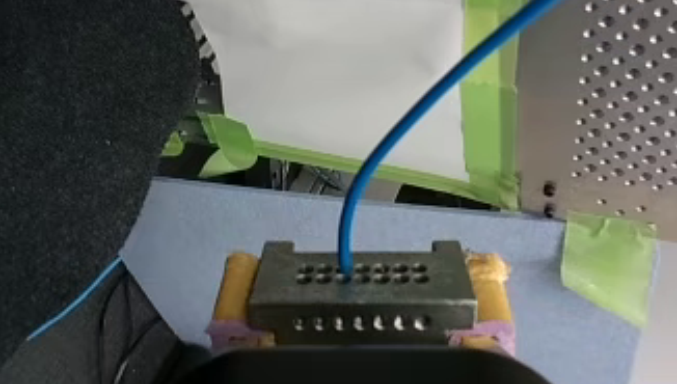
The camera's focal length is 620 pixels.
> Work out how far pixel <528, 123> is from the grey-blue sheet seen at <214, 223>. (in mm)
Around 382 millimeters, point to point.
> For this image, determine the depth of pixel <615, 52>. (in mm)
The depth is 403 millimeters.
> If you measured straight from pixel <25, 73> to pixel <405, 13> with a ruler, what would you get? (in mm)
I'd say 281 millimeters.
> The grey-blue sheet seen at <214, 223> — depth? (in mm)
About 717 millimeters from the camera.
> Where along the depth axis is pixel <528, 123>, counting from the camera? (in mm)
It's roughly 482 millimeters from the lens.
